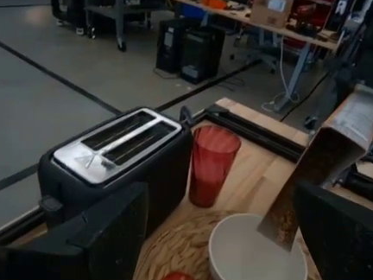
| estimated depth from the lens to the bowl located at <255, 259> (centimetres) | 46.4 |
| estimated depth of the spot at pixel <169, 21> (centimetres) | 325.2 |
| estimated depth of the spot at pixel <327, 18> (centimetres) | 276.3 |
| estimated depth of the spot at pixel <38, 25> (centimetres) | 398.6 |
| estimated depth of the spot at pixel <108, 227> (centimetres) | 6.8 |
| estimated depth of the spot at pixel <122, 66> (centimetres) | 327.4 |
